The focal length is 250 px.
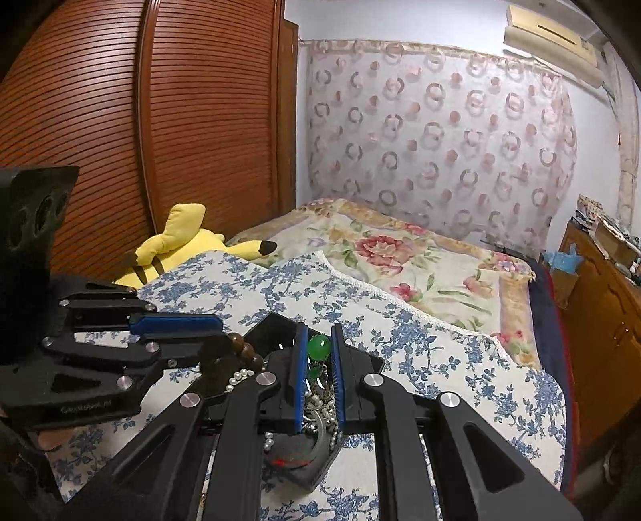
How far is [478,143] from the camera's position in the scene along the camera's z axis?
4.506 ft

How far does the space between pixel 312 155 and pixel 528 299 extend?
204.5 cm

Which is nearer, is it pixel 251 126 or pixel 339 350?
pixel 339 350

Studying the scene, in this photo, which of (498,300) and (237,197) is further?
(237,197)

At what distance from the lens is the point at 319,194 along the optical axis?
2.29 metres

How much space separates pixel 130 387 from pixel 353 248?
103.6 centimetres

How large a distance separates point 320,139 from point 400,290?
1.73 metres

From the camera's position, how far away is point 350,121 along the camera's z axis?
5.870 ft

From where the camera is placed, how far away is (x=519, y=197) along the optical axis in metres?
1.36

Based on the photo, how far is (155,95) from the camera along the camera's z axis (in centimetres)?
54.2

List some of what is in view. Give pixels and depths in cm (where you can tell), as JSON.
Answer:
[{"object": "box", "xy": [281, 321], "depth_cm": 25.2}, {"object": "green bead necklace", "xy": [319, 347]}, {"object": "wooden wardrobe", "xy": [120, 120]}, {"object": "brown beads", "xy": [248, 353]}]

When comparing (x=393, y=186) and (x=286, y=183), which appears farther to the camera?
(x=393, y=186)

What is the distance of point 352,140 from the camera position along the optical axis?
1.87 meters

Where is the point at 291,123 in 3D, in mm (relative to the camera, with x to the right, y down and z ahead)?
(-232, -1227, 1788)

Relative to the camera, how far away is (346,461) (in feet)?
0.56

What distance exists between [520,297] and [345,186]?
1.72 meters

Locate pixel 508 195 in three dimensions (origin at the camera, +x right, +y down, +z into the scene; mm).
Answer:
(1444, -574, 1409)

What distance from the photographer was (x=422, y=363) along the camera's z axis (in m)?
0.26
